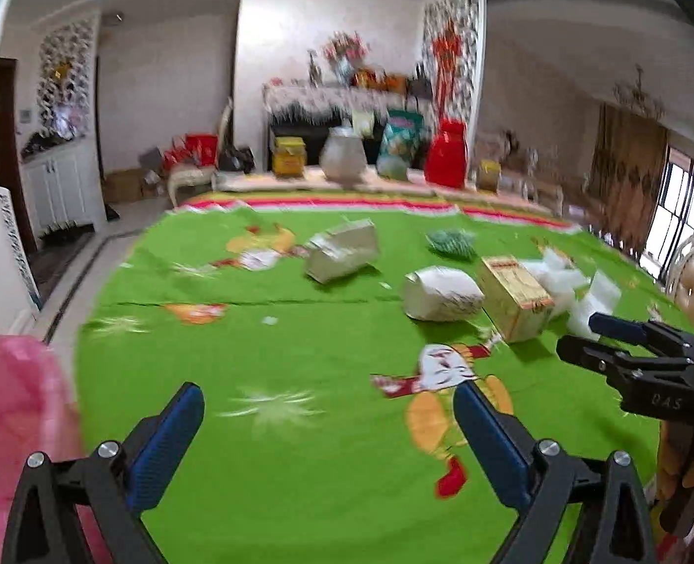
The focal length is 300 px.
1. Pixel x=101, y=115 and the matt green cloth at pixel x=330, y=518: distance?
(A) 4.458 m
(B) 2.573 m
(A)
2. In the actual world, pixel x=234, y=233 is how far from the cardboard box at pixel x=515, y=296?
(A) 0.401 m
(B) 0.281 m
(A)
3. Is the cardboard box at pixel x=515, y=296 nearer the camera than pixel x=101, y=115, or is it the reverse?
(A) the cardboard box at pixel x=515, y=296
(B) pixel x=101, y=115
(A)
4. How far is pixel x=412, y=480 from pixel x=269, y=47?
(A) 2.994 m
(B) 0.904 m
(C) 1.645 m
(A)
5. Checking: how far is the matt green cloth at pixel x=330, y=518 from my camera right now?
(A) 0.252 m
(B) 0.471 m
(C) 0.135 m
(C)
6. For pixel x=192, y=192 and pixel x=412, y=480, whose distance to the camera is larger?
(A) pixel x=192, y=192
(B) pixel x=412, y=480
(A)
